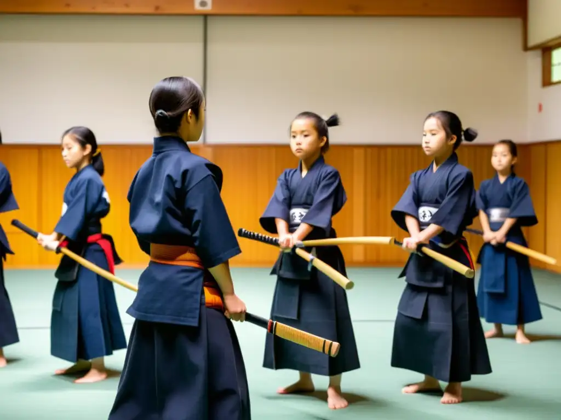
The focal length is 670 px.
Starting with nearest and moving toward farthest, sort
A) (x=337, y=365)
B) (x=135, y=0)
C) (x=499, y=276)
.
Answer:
1. (x=337, y=365)
2. (x=499, y=276)
3. (x=135, y=0)

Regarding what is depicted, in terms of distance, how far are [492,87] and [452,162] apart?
570 centimetres

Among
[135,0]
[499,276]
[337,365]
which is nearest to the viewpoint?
[337,365]

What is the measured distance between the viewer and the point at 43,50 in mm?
8383

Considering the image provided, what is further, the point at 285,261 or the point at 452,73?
the point at 452,73

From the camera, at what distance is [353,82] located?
858 cm

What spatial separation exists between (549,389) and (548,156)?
508 centimetres

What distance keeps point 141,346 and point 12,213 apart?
680 centimetres

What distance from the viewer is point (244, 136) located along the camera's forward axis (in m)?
8.54

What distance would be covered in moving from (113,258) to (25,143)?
507cm

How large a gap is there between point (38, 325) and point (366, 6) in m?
5.51

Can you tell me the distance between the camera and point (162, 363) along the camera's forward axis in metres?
2.07

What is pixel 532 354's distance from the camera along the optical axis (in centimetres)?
429

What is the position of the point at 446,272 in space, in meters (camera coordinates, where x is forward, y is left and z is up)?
(3.34, -0.82, -0.31)

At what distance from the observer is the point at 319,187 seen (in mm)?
3367

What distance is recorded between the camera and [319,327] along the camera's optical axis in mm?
3281

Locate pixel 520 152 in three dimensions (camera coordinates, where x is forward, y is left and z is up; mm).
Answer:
(8656, -3085, 742)

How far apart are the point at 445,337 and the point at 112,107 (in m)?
6.23

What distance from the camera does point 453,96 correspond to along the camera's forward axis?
28.3 ft

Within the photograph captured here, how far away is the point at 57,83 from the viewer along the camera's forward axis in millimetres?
8422

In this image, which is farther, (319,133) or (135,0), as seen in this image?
(135,0)

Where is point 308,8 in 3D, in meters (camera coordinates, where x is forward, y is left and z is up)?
(8.34, -0.35, 2.50)

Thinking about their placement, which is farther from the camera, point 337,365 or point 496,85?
point 496,85
